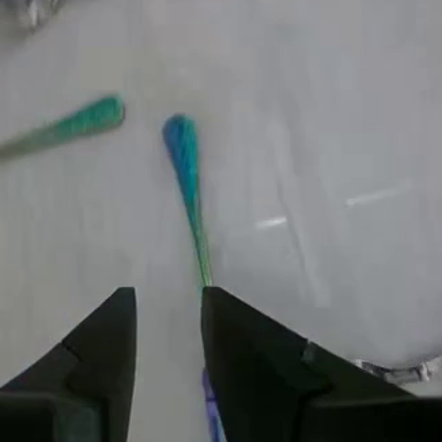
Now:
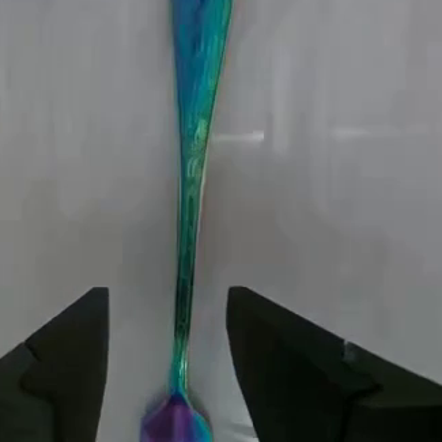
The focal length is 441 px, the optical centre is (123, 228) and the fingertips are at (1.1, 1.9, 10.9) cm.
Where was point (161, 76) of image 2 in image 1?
[165, 180]
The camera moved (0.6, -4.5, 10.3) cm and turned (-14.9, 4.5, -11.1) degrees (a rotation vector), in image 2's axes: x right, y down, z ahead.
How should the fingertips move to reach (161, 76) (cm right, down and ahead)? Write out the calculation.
In image 1: (165, 180)
Lens distortion: small, but the shift is too small to rely on once the turn is undone
Depth ≈ 14.1 cm
Right of the camera = (x - centre x) · depth / focal length = (161 - 123) · 14.1 / 441 = 1.2 cm
Down from the camera = (y - centre y) · depth / focal length = (76 - 228) · 14.1 / 441 = -4.9 cm
From the fingertips = (right, down, depth) - fingertips = (1.2, -4.9, 14.1) - (1.1, 1.9, 10.9) = (0.1, -6.8, 3.2) cm
Between the fingers? no
